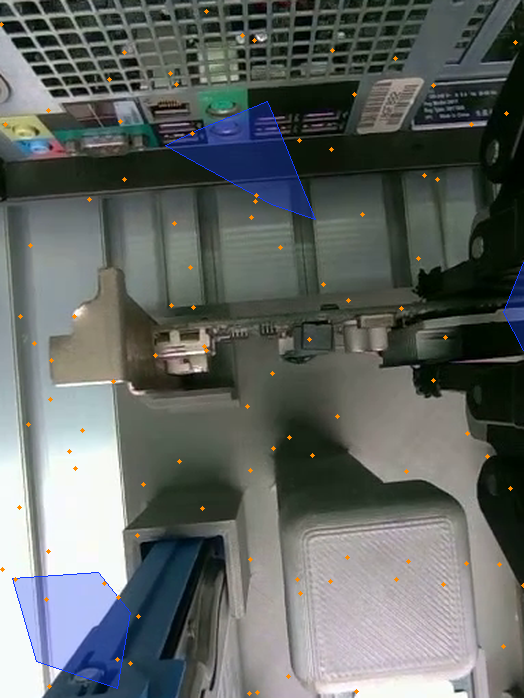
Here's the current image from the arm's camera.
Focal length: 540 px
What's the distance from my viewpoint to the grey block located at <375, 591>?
Somewhere near 7.4 centimeters.
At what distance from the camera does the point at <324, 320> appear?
Close to 14.7 centimeters.
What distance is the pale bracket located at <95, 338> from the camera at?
I'd say 11.8 centimeters.
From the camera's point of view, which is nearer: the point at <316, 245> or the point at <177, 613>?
That's the point at <177, 613>.
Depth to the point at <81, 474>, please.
Close to 21.8 centimeters.
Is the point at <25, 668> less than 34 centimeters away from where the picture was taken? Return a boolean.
true
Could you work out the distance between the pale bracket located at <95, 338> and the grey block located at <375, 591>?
Best guess: 7.7 centimeters.
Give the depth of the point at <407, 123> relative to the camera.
Roughly 20.6 centimeters from the viewpoint.
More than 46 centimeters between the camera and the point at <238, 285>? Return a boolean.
false
